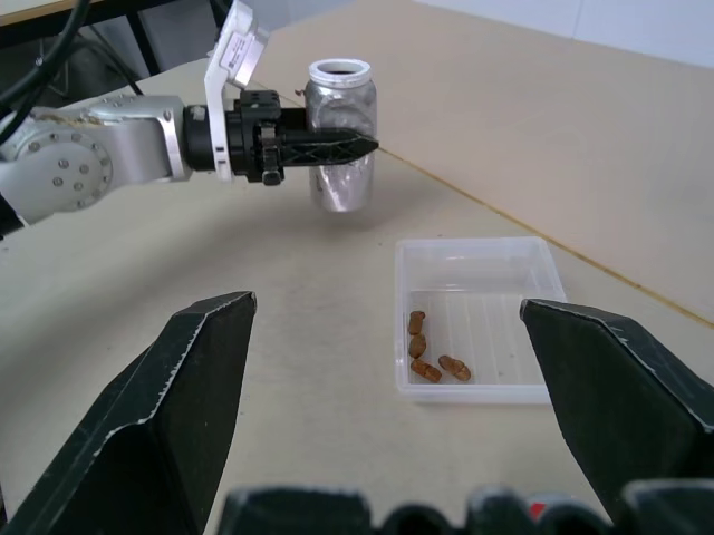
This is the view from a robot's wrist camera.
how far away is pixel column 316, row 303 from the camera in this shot 30.7 centimetres.
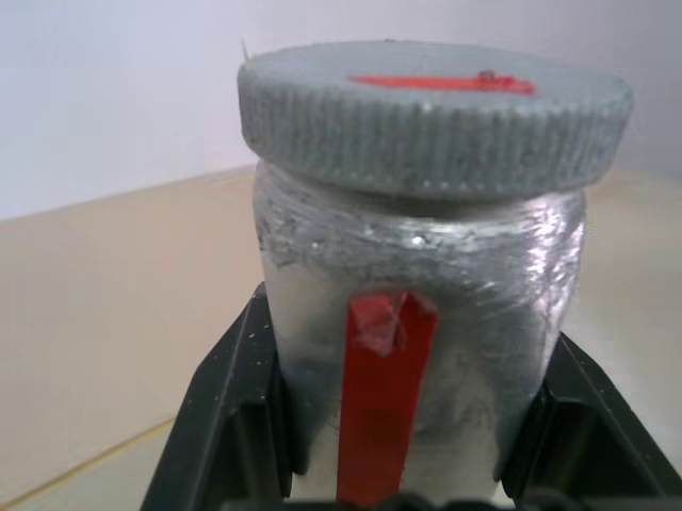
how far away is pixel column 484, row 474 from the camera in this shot 6.5 centimetres.
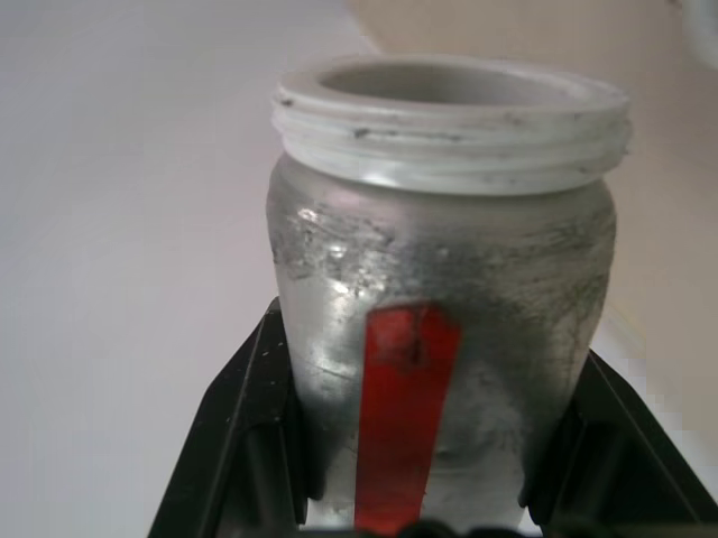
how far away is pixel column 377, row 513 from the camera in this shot 6.5 centimetres.
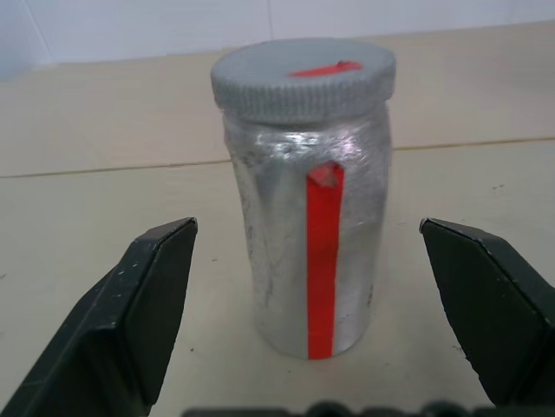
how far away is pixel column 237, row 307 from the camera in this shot 14.1 centimetres.
